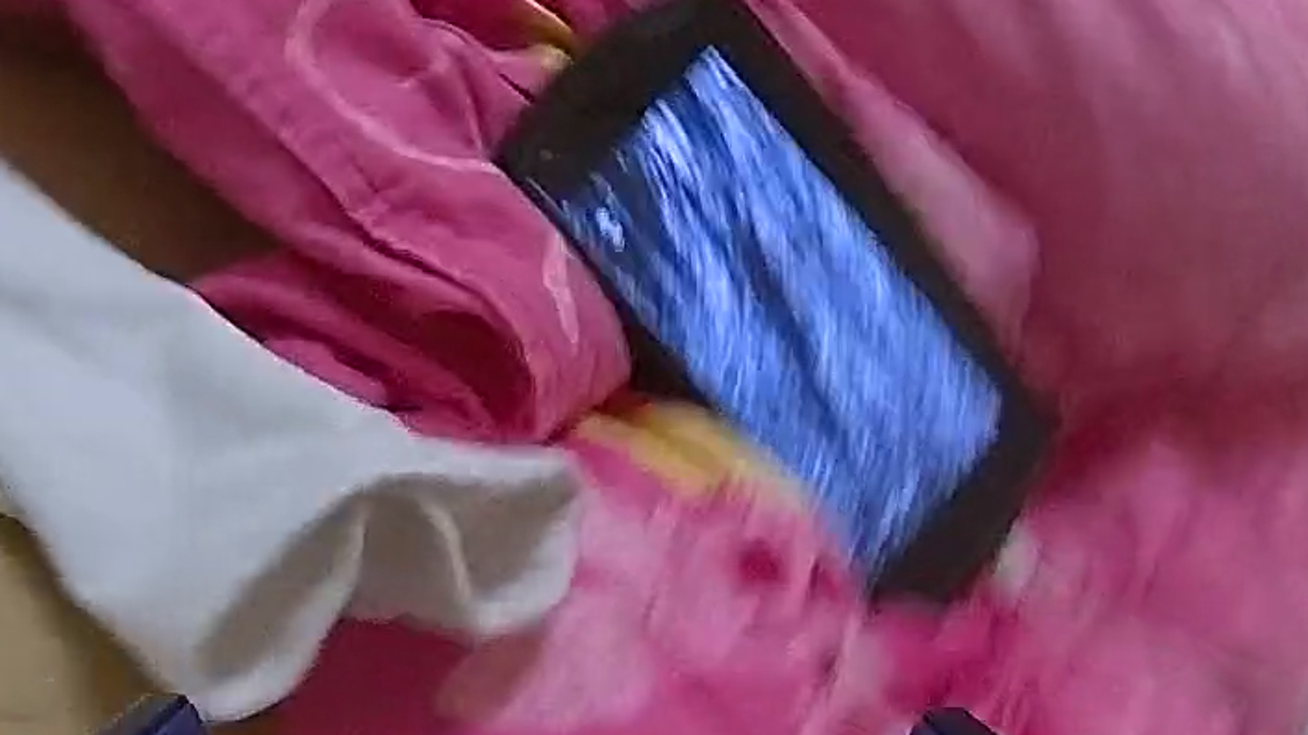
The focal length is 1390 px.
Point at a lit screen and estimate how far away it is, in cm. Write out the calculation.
Position in the image: (786, 297)
Edge pixels: (631, 134), (946, 498)
Apparent span = sqrt((946 - 631)**2 + (498 - 134)**2) = 481 px
Real span ~ 11.6 cm
Depth = focal length * real span / apparent span = 1390 * 11.6 / 481 = 33.5 cm
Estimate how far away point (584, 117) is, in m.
0.307
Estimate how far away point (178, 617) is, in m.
0.204
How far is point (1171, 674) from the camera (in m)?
0.386
